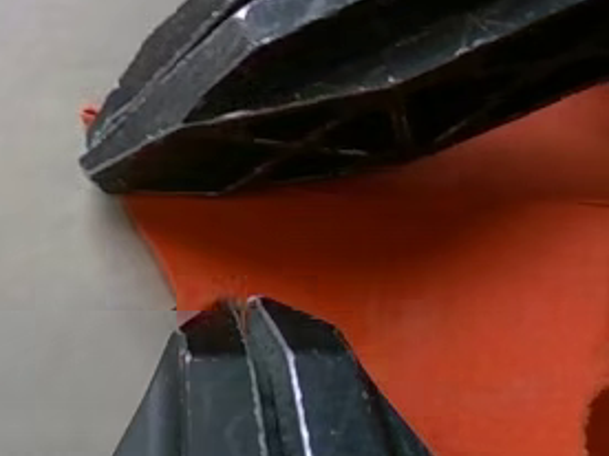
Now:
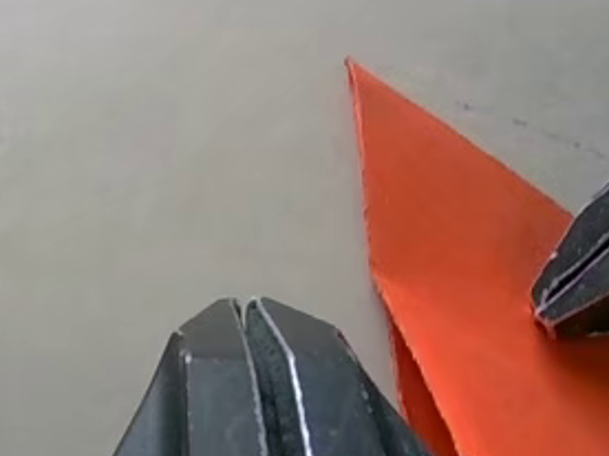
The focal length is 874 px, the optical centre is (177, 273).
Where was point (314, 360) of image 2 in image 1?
on the gripper
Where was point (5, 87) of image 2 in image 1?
out of view
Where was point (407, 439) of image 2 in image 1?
on the gripper
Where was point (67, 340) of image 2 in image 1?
out of view
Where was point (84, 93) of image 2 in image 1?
out of view
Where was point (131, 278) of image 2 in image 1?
out of view
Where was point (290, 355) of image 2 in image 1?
on the gripper
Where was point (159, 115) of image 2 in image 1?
out of view
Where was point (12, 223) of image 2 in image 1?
out of view
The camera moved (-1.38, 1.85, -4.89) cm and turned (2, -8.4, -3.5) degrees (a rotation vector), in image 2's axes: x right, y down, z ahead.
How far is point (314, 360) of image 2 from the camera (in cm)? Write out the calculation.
In image 1: it moves with the camera, so can't triangulate
Depth by eye ≈ 7.4 cm
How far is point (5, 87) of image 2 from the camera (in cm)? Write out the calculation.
In image 1: out of view, so can't triangulate
Depth by eye ≈ 17.6 cm
